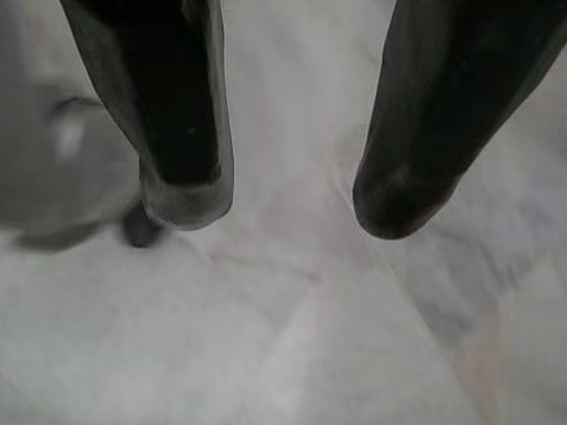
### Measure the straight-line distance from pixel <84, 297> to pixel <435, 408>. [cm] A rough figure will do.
48

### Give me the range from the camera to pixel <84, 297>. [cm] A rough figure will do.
58

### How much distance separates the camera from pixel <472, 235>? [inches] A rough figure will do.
26

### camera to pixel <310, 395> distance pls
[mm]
606

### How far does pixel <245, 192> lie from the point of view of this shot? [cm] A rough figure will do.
63

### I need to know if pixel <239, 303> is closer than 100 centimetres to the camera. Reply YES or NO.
YES

